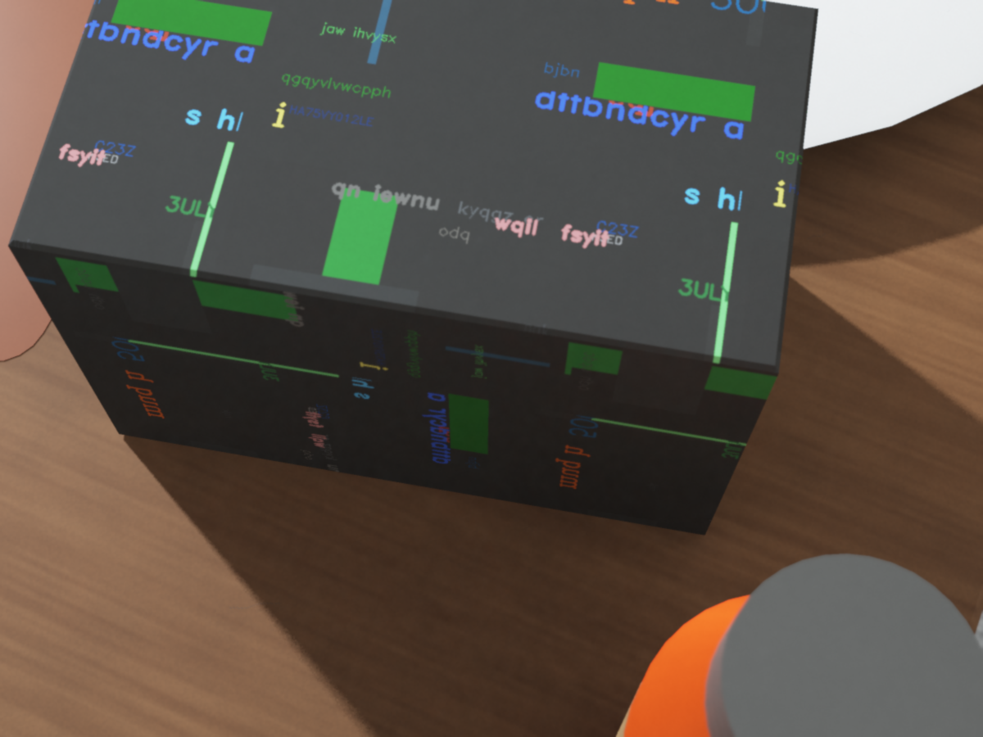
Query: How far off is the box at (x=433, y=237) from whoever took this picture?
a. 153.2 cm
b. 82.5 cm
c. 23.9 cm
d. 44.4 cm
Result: c
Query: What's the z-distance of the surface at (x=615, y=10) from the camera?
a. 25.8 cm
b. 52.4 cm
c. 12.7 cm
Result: a
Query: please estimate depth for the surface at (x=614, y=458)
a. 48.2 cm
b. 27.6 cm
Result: b
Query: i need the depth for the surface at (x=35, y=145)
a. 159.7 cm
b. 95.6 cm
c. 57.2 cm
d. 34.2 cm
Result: d
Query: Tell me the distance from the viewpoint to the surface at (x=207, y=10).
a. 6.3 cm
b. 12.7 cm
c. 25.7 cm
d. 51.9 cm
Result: c
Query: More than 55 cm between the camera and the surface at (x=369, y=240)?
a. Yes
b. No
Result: b
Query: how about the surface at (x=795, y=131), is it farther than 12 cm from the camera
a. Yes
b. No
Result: a
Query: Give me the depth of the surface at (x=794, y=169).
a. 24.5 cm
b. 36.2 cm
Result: a
